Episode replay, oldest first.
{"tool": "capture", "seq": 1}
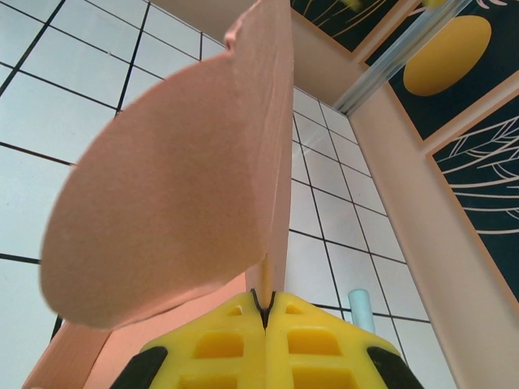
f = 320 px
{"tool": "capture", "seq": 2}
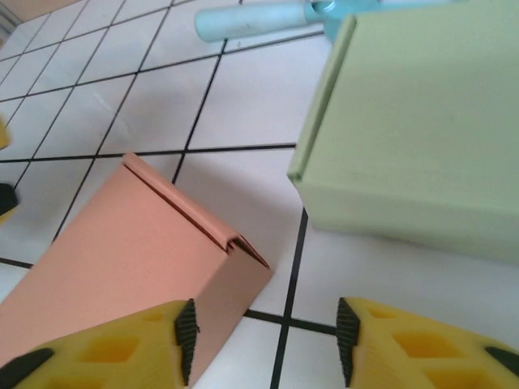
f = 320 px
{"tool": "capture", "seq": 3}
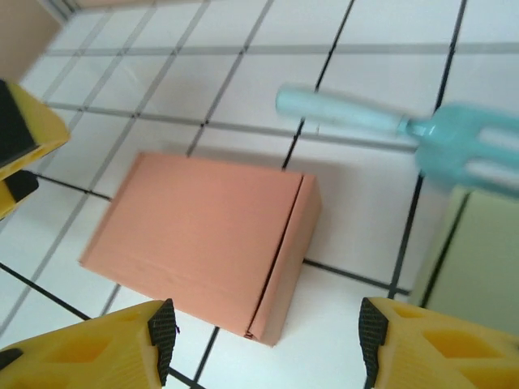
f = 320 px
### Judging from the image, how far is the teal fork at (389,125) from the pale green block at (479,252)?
roughly 4.3 inches

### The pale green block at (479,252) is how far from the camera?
roughly 5.9 inches

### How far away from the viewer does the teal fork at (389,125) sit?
roughly 8.8 inches

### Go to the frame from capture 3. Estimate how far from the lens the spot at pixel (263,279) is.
roughly 7.1 inches

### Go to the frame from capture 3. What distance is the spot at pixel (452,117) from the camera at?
roughly 8.6 inches

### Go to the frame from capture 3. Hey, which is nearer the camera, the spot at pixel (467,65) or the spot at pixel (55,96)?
the spot at pixel (467,65)

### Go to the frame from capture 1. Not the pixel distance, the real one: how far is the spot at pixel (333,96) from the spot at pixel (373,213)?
roughly 15.0 inches

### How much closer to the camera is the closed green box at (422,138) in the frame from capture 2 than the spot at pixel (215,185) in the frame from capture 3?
4.0 inches

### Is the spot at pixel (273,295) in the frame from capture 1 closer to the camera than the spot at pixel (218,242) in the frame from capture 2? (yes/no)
yes

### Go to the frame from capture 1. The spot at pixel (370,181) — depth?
roughly 26.0 inches

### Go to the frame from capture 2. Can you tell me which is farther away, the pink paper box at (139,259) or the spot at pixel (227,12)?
the spot at pixel (227,12)

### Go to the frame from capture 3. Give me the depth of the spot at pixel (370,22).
roughly 11.8 inches

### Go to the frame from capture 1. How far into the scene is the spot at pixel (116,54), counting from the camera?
roughly 16.7 inches

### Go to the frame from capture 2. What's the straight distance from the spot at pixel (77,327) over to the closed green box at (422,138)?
roughly 6.6 inches

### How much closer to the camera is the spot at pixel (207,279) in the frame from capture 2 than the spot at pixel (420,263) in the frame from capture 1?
17.1 inches

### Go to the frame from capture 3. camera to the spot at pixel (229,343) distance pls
roughly 8.3 inches

